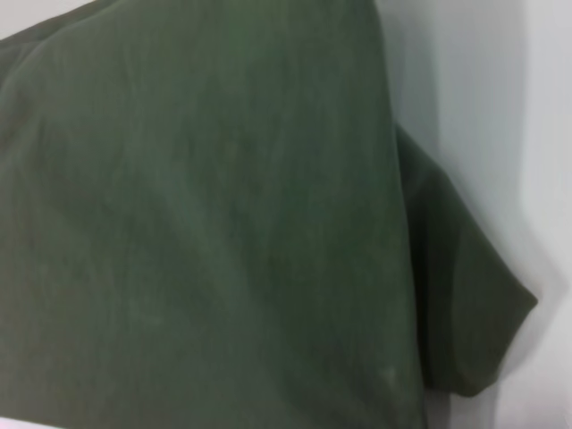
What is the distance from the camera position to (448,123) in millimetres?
197

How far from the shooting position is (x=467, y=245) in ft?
0.62

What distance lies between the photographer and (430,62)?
0.20 m

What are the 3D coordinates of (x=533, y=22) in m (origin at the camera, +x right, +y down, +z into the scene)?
(0.081, -0.065, 0.184)

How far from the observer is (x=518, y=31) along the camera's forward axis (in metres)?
0.19

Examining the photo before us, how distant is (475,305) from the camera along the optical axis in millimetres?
188

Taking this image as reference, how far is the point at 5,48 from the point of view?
0.32 metres

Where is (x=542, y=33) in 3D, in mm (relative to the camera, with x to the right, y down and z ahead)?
(84, -61, 183)

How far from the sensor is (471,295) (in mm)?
188

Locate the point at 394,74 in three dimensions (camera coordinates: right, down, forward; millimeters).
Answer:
(40, -55, 210)

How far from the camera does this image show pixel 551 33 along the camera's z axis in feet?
0.60

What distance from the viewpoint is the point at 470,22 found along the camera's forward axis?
7.75 inches
